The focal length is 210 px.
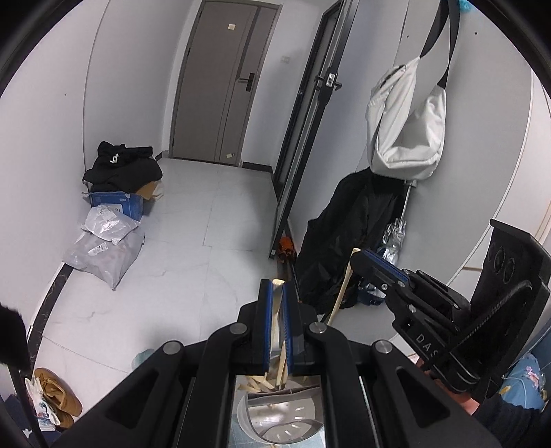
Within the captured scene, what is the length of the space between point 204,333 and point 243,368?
84.0 centimetres

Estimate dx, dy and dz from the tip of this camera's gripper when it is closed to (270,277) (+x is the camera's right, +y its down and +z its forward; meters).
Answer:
(-0.026, 0.192, 0.994)

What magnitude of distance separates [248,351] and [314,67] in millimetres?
2142

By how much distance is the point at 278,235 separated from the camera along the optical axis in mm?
1150

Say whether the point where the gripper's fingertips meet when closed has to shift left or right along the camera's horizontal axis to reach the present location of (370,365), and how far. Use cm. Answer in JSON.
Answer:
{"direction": "right", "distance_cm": 3.5}

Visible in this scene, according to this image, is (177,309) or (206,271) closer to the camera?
(177,309)

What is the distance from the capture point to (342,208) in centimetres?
54.0

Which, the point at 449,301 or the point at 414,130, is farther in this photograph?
the point at 414,130

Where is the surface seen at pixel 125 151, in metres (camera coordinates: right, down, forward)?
(-0.865, -0.485, 0.938)

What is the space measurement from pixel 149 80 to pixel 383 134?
185.4 cm

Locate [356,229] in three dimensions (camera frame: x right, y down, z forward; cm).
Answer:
(18.5, -1.4, 45.7)

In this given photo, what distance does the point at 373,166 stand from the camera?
39.0 centimetres

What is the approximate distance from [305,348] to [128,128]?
1.775m

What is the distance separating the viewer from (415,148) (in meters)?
0.335

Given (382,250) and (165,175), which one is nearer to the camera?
(382,250)

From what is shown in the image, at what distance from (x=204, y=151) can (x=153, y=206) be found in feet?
3.794

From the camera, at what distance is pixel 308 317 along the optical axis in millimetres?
89

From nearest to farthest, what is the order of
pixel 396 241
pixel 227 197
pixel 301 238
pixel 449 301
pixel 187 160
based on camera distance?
pixel 449 301 < pixel 396 241 < pixel 301 238 < pixel 227 197 < pixel 187 160

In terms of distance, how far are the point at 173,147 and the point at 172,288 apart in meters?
1.889

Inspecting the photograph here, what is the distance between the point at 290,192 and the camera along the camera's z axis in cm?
99.2

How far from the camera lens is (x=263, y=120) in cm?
207.6

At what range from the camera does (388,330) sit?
46.4 centimetres

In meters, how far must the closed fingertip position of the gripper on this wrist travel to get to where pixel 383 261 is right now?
0.099

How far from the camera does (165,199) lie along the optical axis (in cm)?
146.6

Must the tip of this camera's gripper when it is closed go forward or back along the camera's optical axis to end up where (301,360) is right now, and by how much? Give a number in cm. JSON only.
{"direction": "back", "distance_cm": 6.5}

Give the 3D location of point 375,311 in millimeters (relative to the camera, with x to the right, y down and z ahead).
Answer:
(287, 217, 533)

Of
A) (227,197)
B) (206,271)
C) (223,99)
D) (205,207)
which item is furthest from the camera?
(223,99)
